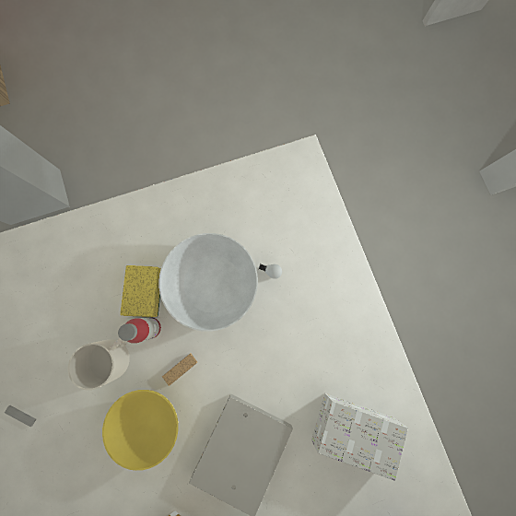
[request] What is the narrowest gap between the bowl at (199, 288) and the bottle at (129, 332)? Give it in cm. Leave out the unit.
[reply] 4.3
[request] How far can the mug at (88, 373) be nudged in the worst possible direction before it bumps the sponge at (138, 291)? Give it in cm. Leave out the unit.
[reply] 3.7
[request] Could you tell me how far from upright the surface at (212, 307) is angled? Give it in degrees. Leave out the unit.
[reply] 89
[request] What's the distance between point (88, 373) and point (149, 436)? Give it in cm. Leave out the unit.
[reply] 18.5
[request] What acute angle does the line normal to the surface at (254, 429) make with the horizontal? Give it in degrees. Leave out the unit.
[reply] 90
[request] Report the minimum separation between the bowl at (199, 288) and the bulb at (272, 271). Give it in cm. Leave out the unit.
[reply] 1.9
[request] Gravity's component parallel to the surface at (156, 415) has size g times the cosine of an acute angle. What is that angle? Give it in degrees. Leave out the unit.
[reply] 89
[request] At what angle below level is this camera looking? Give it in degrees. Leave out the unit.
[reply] 80
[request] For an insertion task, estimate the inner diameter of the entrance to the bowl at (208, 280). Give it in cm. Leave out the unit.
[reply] 19.9
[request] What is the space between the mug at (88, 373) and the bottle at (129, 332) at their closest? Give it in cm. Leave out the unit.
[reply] 0.7
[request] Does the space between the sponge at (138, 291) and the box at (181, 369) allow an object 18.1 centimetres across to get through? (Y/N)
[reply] N
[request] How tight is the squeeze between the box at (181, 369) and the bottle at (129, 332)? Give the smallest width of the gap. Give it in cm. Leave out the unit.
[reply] 7.6
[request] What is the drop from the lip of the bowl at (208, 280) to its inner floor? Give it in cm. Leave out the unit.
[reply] 7.0
